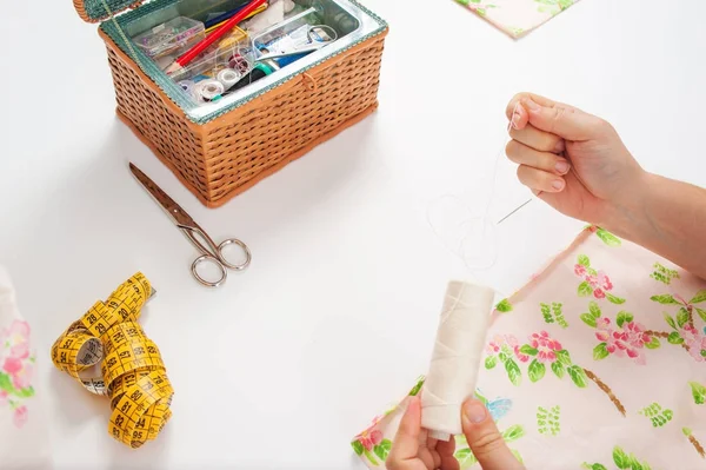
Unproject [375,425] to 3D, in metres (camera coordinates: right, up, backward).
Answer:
(0.02, -0.19, -0.66)

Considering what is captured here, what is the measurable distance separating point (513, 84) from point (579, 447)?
1.83 feet

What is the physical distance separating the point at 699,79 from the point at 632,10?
0.19 m

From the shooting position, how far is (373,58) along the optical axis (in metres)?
0.86

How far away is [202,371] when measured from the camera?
683 millimetres

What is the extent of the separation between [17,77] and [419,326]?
25.2 inches

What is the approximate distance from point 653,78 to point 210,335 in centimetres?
79

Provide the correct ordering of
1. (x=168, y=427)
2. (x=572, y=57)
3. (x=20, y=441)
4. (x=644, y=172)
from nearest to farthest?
(x=20, y=441)
(x=168, y=427)
(x=644, y=172)
(x=572, y=57)

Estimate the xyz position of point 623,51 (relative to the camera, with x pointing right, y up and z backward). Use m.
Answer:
(0.44, 0.30, -1.09)

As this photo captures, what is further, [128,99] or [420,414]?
[128,99]

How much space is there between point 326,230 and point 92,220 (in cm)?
27

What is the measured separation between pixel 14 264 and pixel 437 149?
0.54m

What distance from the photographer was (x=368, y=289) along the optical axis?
2.50 ft

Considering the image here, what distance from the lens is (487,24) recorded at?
3.64ft

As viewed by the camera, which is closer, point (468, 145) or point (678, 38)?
point (468, 145)

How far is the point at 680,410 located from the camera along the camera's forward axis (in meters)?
0.70

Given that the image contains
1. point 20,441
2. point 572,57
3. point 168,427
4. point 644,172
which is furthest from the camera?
point 572,57

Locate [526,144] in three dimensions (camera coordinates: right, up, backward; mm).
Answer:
(195, 102, -750)

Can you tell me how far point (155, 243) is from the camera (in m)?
0.77

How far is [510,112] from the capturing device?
74 cm

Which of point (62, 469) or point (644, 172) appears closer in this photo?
point (62, 469)

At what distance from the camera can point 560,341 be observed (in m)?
0.75

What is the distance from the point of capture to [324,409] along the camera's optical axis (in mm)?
675
